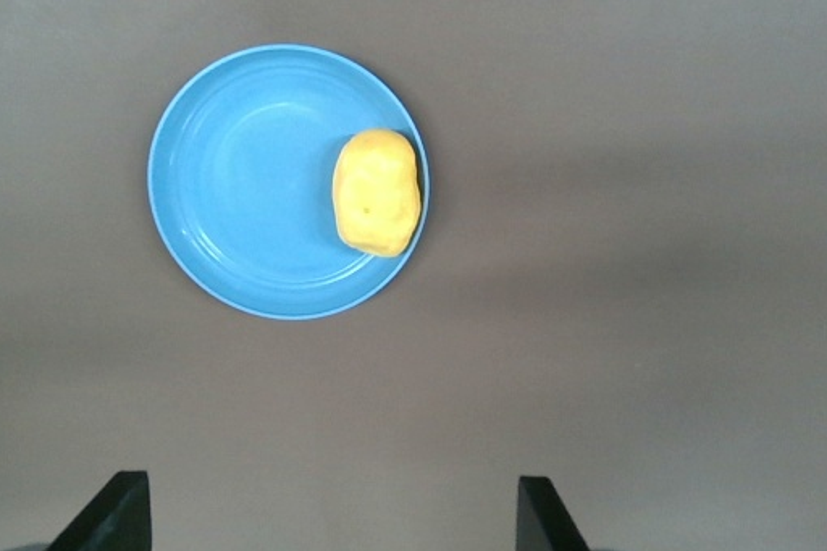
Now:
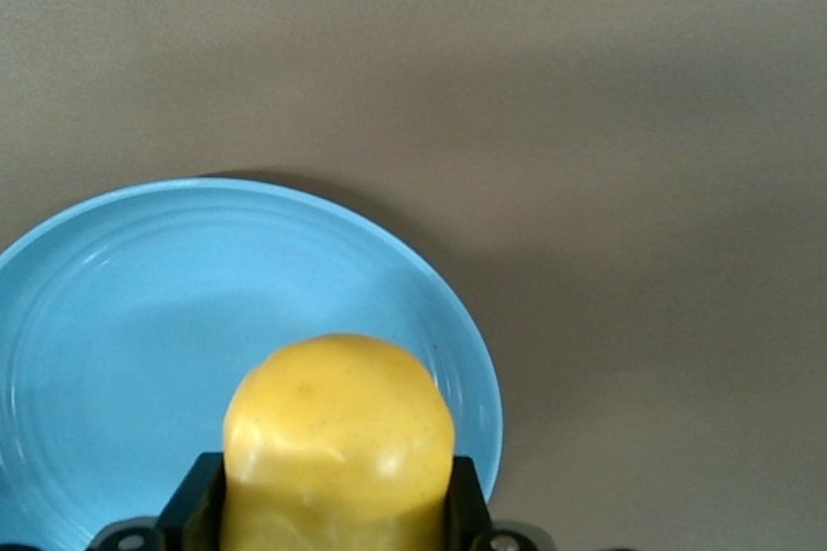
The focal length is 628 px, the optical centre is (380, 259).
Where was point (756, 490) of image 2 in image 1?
[573, 254]
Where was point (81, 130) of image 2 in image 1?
[231, 25]
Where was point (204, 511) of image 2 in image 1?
on the gripper
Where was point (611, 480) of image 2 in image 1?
[492, 241]
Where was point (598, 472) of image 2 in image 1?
[485, 236]
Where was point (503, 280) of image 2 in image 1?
[434, 117]
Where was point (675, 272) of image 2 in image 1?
[524, 119]
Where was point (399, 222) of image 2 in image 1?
[383, 82]
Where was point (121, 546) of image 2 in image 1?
on the gripper
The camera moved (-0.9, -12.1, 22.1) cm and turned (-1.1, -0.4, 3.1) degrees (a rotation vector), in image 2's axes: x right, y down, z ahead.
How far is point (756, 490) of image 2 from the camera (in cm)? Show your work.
In image 1: (573, 254)
Lens distortion: small
Corrected for the turn = (573, 254) rotated by (1.1, 0.4, -3.1) degrees = (577, 231)
Disparity in y = 231 - 490 = -259 px
Pixels from centre = 231 - 259 = -28 px
Depth = (focal length · move down - pixels from centre · move ahead) / disparity = (628 · (-12.1) - (-28) · 22.1) / (-259) = (-7598.8 - (-618.8)) / (-259) = -6980 / (-259) = 26.9 cm
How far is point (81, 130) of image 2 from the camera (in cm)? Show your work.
In image 1: (231, 25)
Lens distortion: small
Corrected for the turn = (231, 25) rotated by (1.1, 0.4, -3.1) degrees = (222, 20)
Disparity in x = 222 - 81 = 141 px
Pixels from centre = 222 - 380 = -158 px
Depth = (focal length · move right - pixels from centre · move ahead) / disparity = (628 · (-0.9) - (-158) · 22.1) / 141 = (-565.2 - (-3491.8)) / 141 = 2926.6 / 141 = 20.8 cm
